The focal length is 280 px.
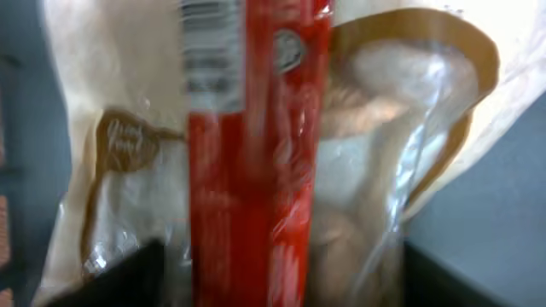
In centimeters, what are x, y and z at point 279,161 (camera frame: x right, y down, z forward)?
(0.1, 0.2, 6.2)

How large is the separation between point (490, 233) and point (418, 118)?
5.0 cm

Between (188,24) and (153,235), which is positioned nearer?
(188,24)

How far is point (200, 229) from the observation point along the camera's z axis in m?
0.07

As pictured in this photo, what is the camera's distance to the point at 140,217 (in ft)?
0.28

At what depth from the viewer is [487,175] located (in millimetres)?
88

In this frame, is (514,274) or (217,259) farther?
(514,274)

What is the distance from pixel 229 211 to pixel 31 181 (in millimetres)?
74

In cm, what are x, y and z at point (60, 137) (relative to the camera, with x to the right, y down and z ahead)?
(-7.0, -0.5, 8.9)

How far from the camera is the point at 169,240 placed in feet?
0.27

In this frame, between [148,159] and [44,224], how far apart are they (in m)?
0.05

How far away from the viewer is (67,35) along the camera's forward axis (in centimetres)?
8.2

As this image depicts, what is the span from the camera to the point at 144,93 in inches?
3.29

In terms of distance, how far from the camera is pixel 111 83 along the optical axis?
0.278 ft

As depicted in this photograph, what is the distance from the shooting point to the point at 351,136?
76 mm

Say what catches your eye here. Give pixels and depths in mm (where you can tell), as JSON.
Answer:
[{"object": "red band", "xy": [255, 196]}, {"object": "barcode", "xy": [209, 51], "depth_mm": 59}]

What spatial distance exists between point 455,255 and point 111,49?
0.13m
